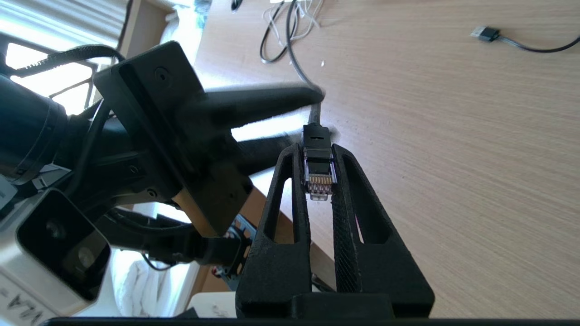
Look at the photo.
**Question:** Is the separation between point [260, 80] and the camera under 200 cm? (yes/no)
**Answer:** Yes.

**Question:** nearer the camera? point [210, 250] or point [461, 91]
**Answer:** Point [461, 91].

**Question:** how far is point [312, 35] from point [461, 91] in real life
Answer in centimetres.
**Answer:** 34.1 cm.

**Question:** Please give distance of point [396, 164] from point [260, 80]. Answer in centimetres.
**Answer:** 44.3 cm.

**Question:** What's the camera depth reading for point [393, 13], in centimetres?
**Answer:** 45.6 cm.

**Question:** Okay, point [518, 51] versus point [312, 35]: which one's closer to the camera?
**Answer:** Point [518, 51].

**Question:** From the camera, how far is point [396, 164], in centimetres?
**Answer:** 40.9 cm.

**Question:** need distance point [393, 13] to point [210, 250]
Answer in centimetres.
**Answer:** 55.8 cm.

